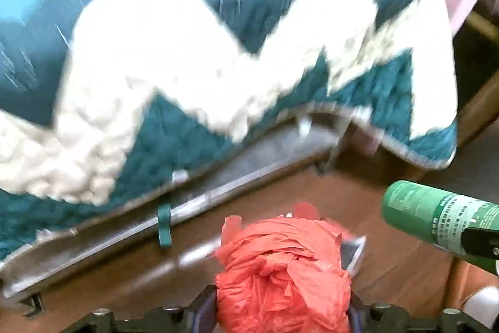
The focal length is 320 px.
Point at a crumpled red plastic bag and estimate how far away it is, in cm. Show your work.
Position in the image: (282, 281)
Endpoints: (216, 297), (351, 293)
Size in the image = √((351 - 216)² + (297 - 293)²) = 135 px
True size ≈ 5.4 cm
Distance from the camera = focal length × true size / size in the image = 320 × 5.4 / 135 = 12.8 cm
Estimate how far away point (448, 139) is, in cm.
37.3
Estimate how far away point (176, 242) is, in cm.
46.1
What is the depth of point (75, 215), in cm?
21.8
